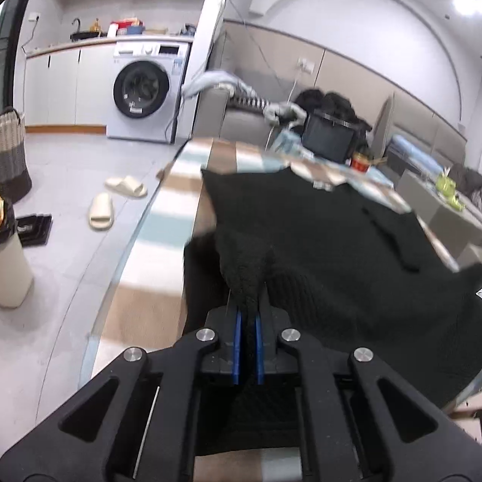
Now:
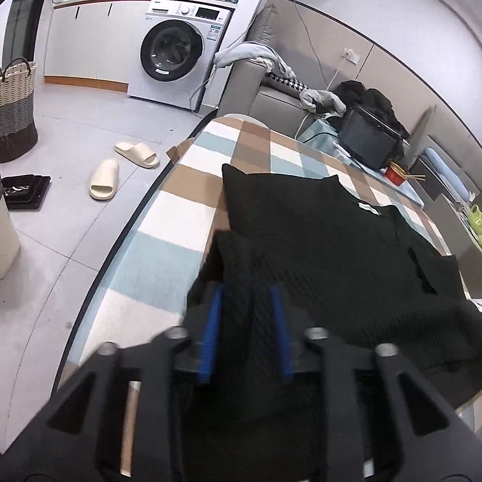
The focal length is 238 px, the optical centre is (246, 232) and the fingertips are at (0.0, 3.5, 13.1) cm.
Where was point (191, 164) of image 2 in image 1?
[178, 170]
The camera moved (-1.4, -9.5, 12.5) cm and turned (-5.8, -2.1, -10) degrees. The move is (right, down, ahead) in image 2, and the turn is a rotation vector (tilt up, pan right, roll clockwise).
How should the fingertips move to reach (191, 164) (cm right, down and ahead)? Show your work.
Match in image 1: (178, 170)
Lens distortion: small
Without the rotation = (178, 170) rotated by (5.8, 2.1, 10) degrees = (199, 134)
Disparity in y = 134 - 164 = -30 px
Pixels from centre = 134 - 232 = -98 px
Depth = (focal length * move down - pixels from centre * move ahead) / disparity = (238 * (-9.5) - (-98) * 12.5) / (-30) = (-2261 - (-1225)) / (-30) = -1036 / (-30) = 34.5 cm
Right of the camera ~ -8.4 cm
Down from the camera ~ -10.3 cm
From the fingertips = (right, down, depth) - fingertips = (-8.4, -10.3, 34.5) - (0.0, 3.5, 13.1) = (-8.4, -13.8, 21.4) cm
Between the fingers? no
